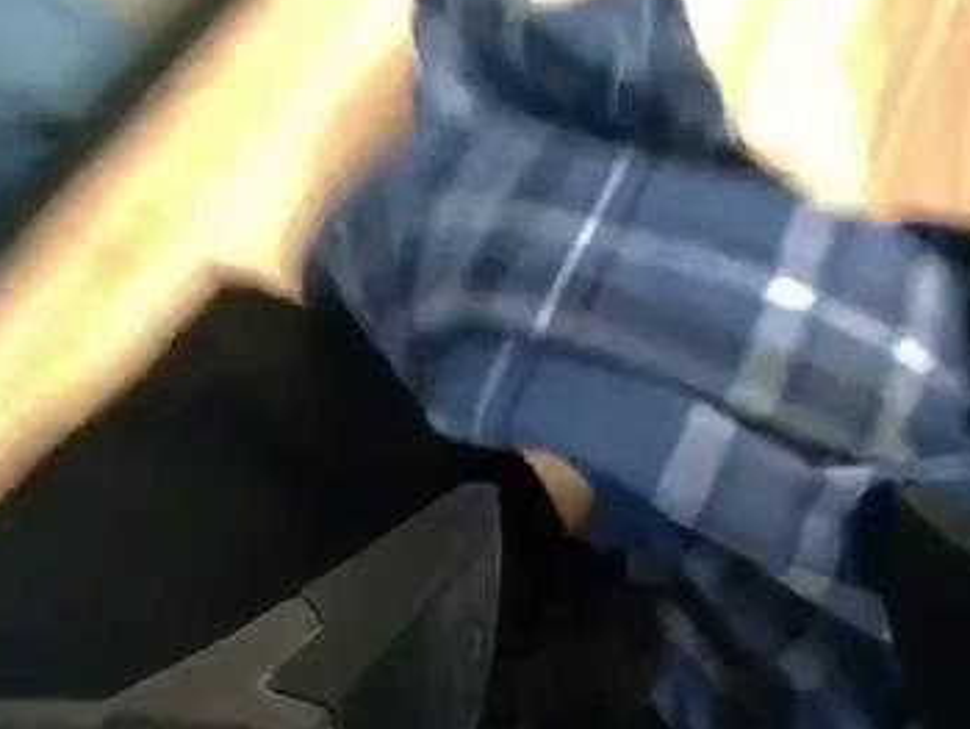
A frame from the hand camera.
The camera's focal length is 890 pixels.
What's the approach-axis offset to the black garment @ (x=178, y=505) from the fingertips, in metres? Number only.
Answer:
0.069
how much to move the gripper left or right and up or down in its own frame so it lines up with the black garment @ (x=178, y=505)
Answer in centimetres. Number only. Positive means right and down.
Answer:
[-9.9, 3.7]
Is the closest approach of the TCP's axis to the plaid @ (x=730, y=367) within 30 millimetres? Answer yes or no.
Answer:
Yes.
